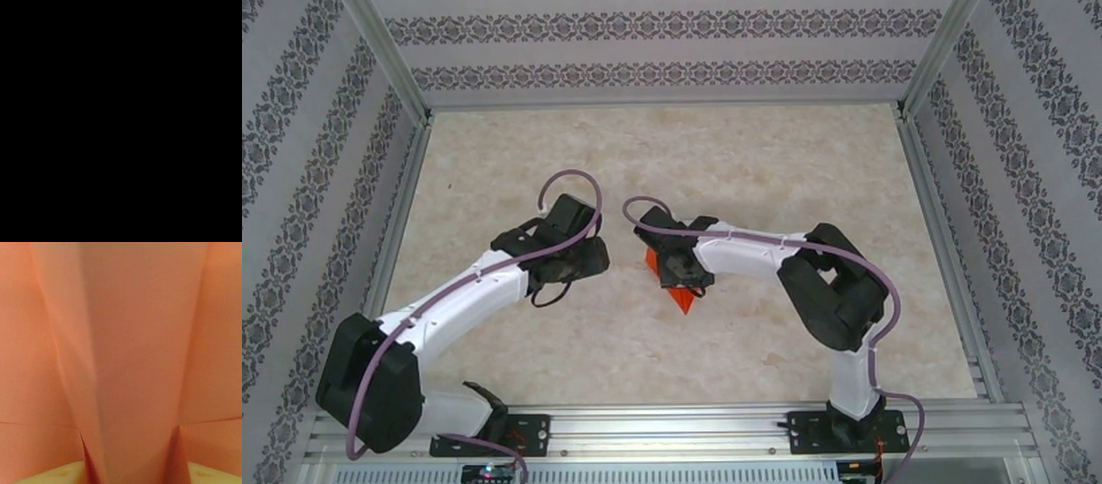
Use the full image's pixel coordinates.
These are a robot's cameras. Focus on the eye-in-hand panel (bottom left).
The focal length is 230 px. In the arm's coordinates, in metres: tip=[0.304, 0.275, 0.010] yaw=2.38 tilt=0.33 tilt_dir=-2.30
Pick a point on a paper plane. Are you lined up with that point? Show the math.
Paper plane: pixel (131, 389)
Going straight down, the gripper lands at: (132, 472)
Gap right in the picture ≈ 0.000 m
Gap up in the picture ≈ 0.036 m
Picture right, in the arm's axes = (cos(yaw), sin(yaw)) = (cos(2.38), sin(2.38)) = (-0.724, 0.690)
Picture up, in the arm's axes = (-sin(yaw), cos(yaw)) = (-0.690, -0.724)
Move = gap right × picture right + gap up × picture up = 0.000 × (-0.724, 0.690) + 0.036 × (-0.690, -0.724) = (-0.025, -0.026) m
Goal = tip + move = (0.304, 0.275) + (-0.025, -0.026) = (0.279, 0.249) m
Length of the move = √((-0.025)² + (-0.026)²) = 0.036 m
Lined up (within 0.02 m)? 0.036 ≥ 0.02, so no
